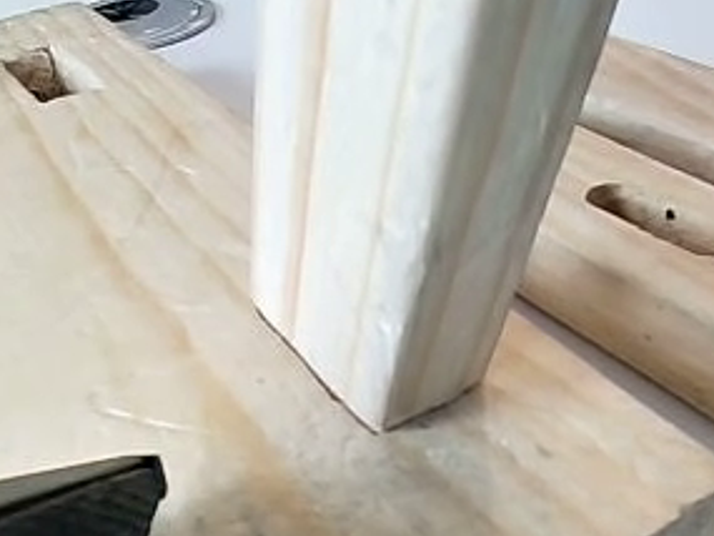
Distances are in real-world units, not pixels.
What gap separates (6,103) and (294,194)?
0.426 ft

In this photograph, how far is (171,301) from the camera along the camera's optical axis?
0.451ft

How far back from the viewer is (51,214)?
0.545ft

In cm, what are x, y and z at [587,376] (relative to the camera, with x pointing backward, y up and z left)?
(-11.2, -1.6, -3.5)

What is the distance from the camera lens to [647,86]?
0.19m

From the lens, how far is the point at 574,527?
8.9 cm

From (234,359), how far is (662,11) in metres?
0.22

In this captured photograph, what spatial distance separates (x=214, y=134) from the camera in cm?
17.4

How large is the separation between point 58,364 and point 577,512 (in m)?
0.09

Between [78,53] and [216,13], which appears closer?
[78,53]

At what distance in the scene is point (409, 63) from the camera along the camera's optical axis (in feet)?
0.28

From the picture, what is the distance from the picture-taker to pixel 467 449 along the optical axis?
10.2 centimetres

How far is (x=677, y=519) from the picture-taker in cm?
9.0

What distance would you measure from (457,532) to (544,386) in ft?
0.10

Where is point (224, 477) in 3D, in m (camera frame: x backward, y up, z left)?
(-0.103, -0.029, 0.018)

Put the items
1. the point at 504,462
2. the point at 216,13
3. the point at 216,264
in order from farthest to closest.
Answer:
1. the point at 216,13
2. the point at 216,264
3. the point at 504,462

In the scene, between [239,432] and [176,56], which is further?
[176,56]

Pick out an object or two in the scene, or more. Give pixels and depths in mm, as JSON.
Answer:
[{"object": "upright leg", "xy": [444, 53], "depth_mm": 80}]
